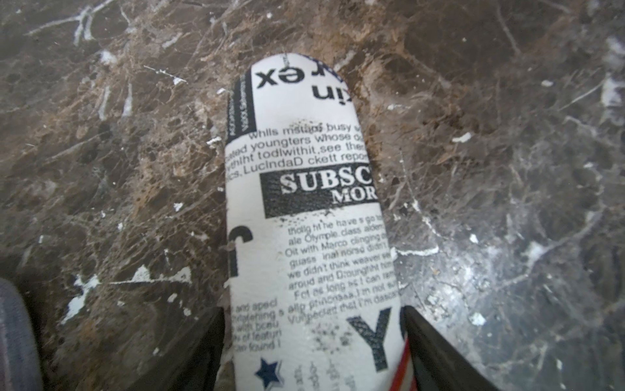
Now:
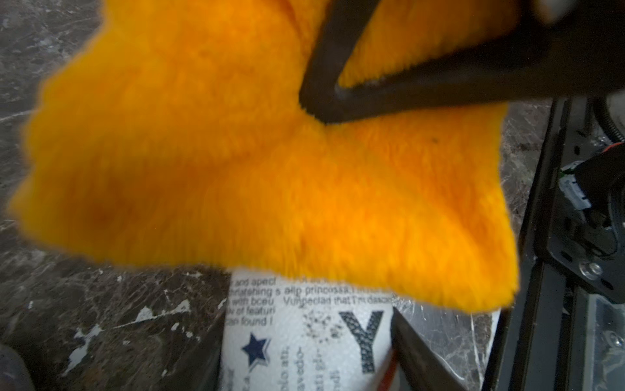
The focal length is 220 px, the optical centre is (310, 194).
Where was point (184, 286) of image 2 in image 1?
[187, 249]
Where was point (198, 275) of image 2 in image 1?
[204, 237]
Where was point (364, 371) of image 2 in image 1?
moved
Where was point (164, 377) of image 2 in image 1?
[156, 356]
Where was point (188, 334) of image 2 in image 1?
[186, 312]
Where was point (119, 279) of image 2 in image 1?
[120, 226]
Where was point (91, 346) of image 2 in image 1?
[89, 298]
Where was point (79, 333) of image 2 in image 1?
[79, 281]
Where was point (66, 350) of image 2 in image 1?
[66, 297]
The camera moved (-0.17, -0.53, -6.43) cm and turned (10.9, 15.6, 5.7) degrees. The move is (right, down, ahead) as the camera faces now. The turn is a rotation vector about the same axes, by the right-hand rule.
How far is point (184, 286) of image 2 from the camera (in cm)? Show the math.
In image 1: (187, 249)
Lens distortion: small
Corrected for the turn = (187, 249) rotated by (-10.9, -15.6, -5.7) degrees = (86, 337)
Parallax in x = 86 - 184 = -98 px
Pixels from centre = 86 - 310 = -224 px
Depth = (focal length * move right - pixels from centre * move ahead) / parallax = (220 * (-0.17) - (-224) * (-6.43)) / (-98) = (-37.4 - 1440.32) / (-98) = -1477.72 / (-98) = 15.1 cm
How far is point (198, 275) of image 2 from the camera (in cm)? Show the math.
In image 1: (204, 237)
Lens distortion: small
Corrected for the turn = (204, 237) rotated by (-10.9, -15.6, -5.7) degrees = (114, 314)
Parallax in x = 114 - 198 = -84 px
Pixels from centre = 114 - 310 = -196 px
Depth = (focal length * move right - pixels from centre * move ahead) / parallax = (220 * (-0.17) - (-196) * (-6.43)) / (-84) = (-37.4 - 1260.28) / (-84) = -1297.68 / (-84) = 15.4 cm
